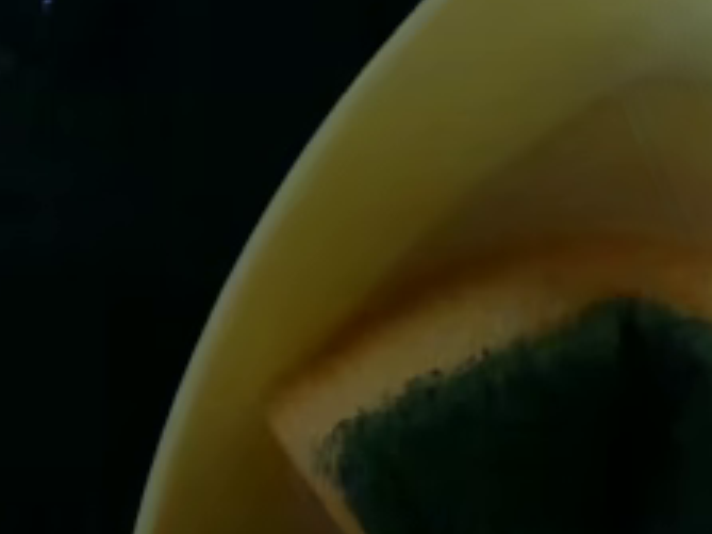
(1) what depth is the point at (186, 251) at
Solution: about 3.9 inches
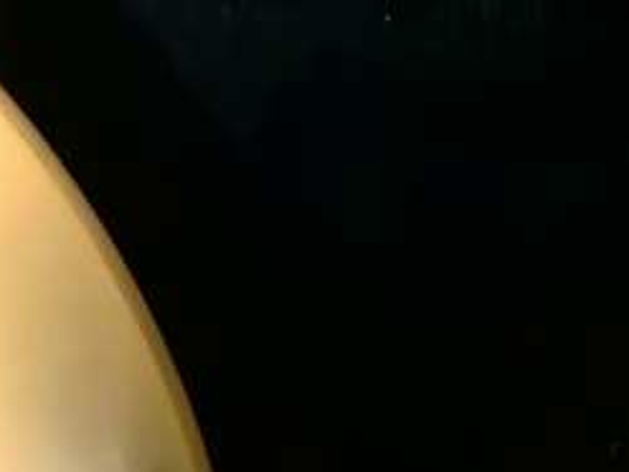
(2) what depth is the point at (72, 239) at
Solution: about 3.8 inches
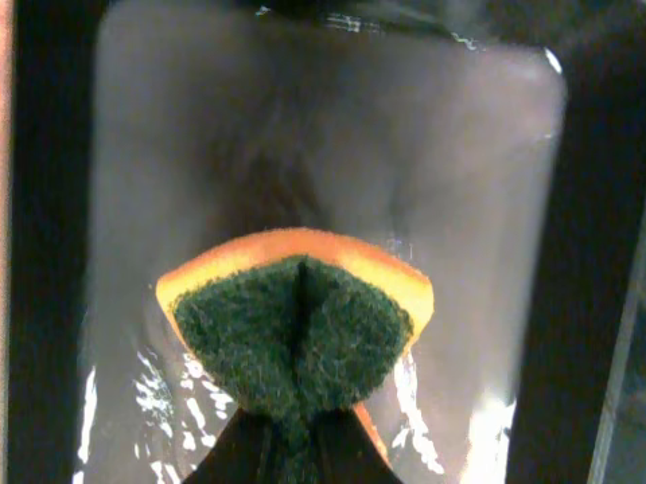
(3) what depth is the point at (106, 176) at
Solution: about 5.9 inches
